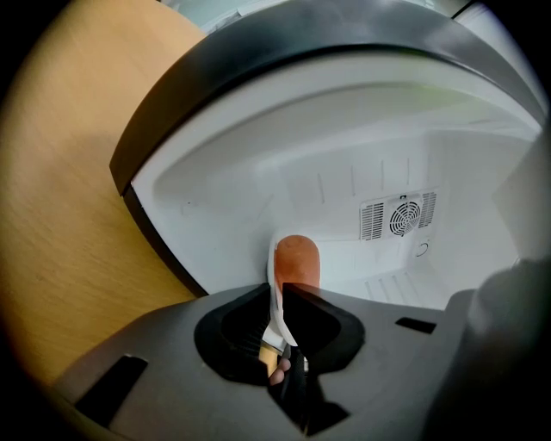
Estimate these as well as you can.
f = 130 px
Calculate the distance from the fridge at 344,172 to the point at 378,298. (Unit: cm) Just the number. 30.7
Calculate the distance from the point at 366,143 to the point at 342,155. (Unit: cm) Just the number. 4.7
Calculate the distance from the point at 348,248 to the point at 332,170. (Unit: cm) Just the number. 18.1
Calculate the distance from the point at 318,240 to the point at 177,282. (Unit: cm) Just the number. 26.0
Nearer to camera: the fridge at 344,172, or the point at 378,298? fridge at 344,172
Depth estimate for the point at 348,248, please. (Unit: cm) Just the number. 27.6
